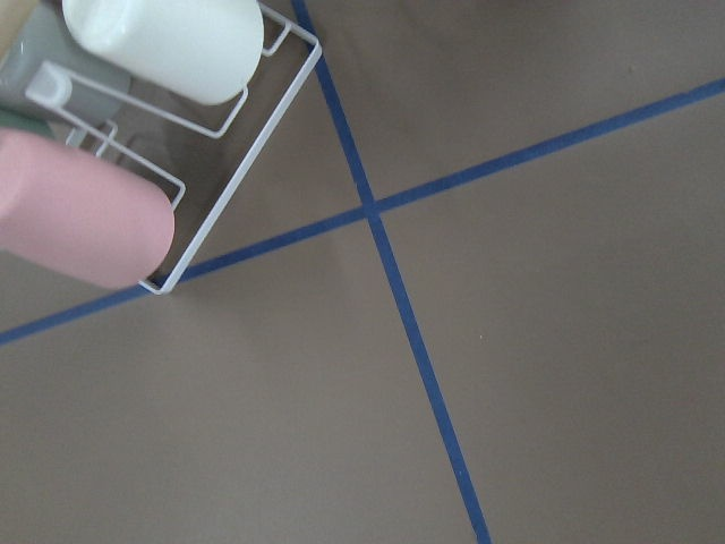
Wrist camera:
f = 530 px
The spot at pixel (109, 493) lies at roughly 41.3 centimeters from the camera.
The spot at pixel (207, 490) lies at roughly 40.3 centimeters from the camera.
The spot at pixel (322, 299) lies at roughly 39.3 centimeters from the camera.
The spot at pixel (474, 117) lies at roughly 38.1 centimeters from the camera.
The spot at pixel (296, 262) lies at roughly 39.6 centimeters from the camera.
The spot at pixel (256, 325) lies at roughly 39.9 centimeters from the camera.
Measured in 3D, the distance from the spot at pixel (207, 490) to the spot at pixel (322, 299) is 17.1 centimeters.
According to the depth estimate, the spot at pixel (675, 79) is 36.4 centimeters from the camera.
